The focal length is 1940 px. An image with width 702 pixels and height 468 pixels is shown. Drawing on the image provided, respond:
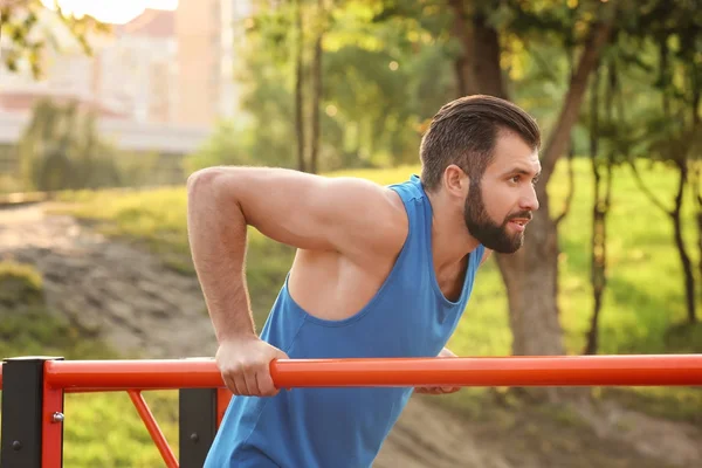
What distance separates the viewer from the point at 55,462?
398 centimetres

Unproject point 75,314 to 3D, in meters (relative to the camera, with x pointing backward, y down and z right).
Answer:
(-17.06, 0.70, -2.42)

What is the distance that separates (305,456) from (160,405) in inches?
420

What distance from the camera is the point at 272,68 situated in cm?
4661

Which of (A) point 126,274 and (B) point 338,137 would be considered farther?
(B) point 338,137

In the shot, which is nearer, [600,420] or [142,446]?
[142,446]

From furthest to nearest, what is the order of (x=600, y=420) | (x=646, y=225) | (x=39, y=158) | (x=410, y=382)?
1. (x=39, y=158)
2. (x=646, y=225)
3. (x=600, y=420)
4. (x=410, y=382)

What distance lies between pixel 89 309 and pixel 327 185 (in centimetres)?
1392

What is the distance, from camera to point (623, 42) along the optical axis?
17.8m

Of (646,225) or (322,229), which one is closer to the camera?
(322,229)

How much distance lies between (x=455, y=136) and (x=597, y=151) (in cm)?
1473

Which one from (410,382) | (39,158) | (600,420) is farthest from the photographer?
(39,158)

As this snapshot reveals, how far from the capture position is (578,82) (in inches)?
619

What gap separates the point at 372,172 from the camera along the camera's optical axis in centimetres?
2957

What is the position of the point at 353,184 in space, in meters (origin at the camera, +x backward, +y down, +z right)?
(-3.79, -0.10, 0.01)

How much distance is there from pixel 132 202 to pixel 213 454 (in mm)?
20387

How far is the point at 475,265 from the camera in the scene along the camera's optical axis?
13.7 feet

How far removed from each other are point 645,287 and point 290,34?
18.2ft

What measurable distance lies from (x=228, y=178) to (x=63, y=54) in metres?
10.8

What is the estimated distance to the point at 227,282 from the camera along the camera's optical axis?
3734mm

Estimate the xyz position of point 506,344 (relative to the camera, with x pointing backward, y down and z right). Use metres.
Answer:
(-19.95, 1.13, 1.59)

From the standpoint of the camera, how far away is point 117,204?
2398 centimetres

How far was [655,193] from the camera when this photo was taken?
28.9 m
